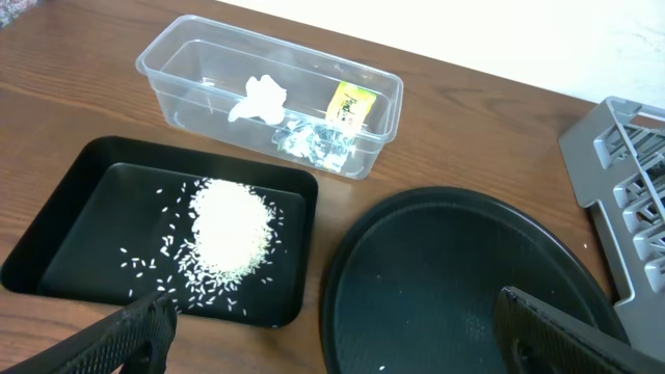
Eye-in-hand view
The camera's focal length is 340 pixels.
**How far past the fingertips, in the pointing direction, is the shallow black tray at pixel 100,216?**
9.9 inches

**Estimate how far the shallow black tray at pixel 100,216 sits to the left or right of the gripper tips.**
Left 10.4 inches

